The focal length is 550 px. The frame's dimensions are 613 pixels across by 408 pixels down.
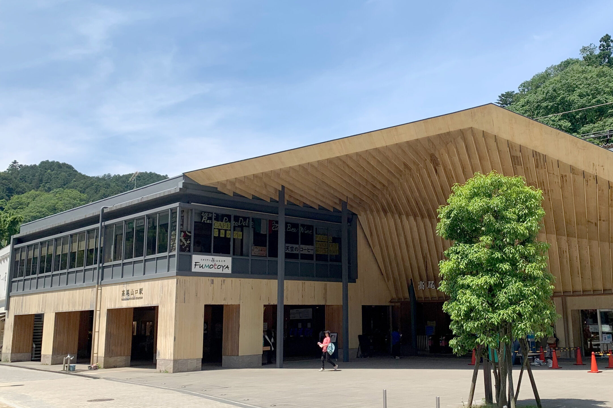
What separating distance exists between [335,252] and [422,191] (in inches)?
253

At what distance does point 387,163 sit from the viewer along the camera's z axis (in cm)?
2073

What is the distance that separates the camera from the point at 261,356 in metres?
23.2

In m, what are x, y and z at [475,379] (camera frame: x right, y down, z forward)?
(3.46, 3.59, 11.26)

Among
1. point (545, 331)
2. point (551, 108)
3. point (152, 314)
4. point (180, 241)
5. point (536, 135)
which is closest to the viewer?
point (545, 331)

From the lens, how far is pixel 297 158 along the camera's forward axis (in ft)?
64.7

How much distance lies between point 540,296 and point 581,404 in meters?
2.83

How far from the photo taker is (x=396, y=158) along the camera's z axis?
2023cm

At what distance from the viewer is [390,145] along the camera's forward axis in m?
18.6

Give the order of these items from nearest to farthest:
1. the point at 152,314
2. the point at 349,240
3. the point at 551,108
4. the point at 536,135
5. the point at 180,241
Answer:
the point at 536,135 → the point at 180,241 → the point at 349,240 → the point at 152,314 → the point at 551,108

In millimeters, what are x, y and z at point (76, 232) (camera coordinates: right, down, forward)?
(-11412, 1400, 27312)

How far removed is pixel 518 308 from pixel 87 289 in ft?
68.8

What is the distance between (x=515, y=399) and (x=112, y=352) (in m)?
18.3

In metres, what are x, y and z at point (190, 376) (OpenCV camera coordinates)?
(-4.06, 6.02, 19.19)

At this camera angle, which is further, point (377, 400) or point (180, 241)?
point (180, 241)

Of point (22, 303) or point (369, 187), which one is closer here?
point (369, 187)

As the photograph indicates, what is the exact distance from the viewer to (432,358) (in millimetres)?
26281

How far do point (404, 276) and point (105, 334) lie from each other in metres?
14.1

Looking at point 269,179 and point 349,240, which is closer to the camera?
point 269,179

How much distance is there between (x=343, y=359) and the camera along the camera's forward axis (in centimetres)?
2439

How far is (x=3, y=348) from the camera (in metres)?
31.5

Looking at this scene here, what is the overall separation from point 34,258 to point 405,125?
76.2 feet

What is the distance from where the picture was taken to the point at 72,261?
27406mm
